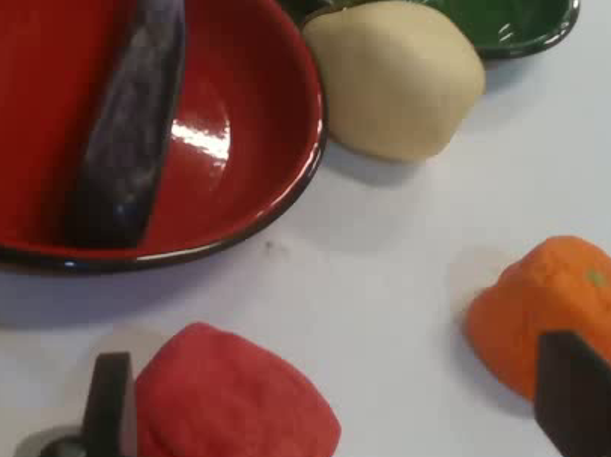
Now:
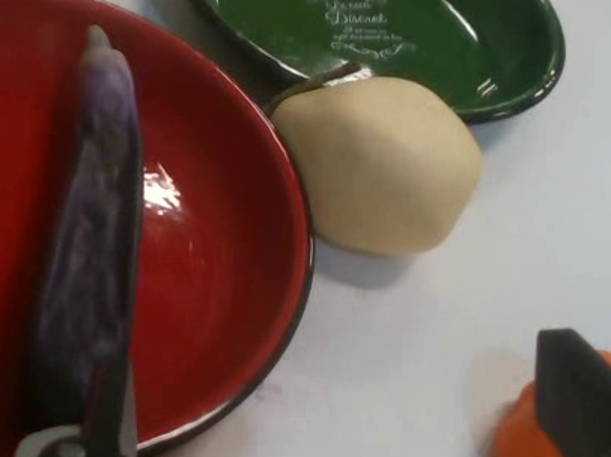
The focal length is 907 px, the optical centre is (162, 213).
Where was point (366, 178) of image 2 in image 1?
[378, 80]
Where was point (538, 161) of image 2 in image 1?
[543, 104]
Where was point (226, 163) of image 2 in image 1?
[258, 66]
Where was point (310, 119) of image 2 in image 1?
[334, 29]
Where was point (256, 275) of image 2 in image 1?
[274, 154]
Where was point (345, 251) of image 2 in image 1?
[356, 153]
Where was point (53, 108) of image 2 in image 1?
[112, 10]
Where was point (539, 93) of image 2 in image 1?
[552, 40]
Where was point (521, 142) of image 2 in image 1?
[530, 87]
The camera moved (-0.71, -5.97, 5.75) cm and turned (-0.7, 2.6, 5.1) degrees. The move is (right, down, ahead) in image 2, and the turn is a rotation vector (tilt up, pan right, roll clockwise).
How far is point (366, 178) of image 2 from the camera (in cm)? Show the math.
Same point in image 1: (378, 80)
Lens distortion: small
Without the rotation = (378, 80) rotated by (0.7, -2.6, -5.1) degrees = (322, 53)
Shift in y = 53 - 178 = -125 px
Pixels from centre = 53 - 213 = -160 px
Depth = (focal length * move down - pixels from centre * move ahead) / shift = (907 * (-5.97) - (-160) * 5.75) / (-125) = (-5414.79 - (-920)) / (-125) = -4494.79 / (-125) = 36.0 cm
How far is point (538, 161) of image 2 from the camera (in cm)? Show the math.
Same point in image 1: (543, 104)
Lens distortion: small
Without the rotation = (543, 104) rotated by (0.7, -2.6, -5.1) degrees = (485, 64)
Shift in y = 64 - 161 = -97 px
Pixels from centre = 64 - 213 = -149 px
Depth = (focal length * move down - pixels from centre * move ahead) / shift = (907 * (-5.97) - (-149) * 5.75) / (-97) = (-5414.79 - (-856.75)) / (-97) = -4558.04 / (-97) = 47.0 cm
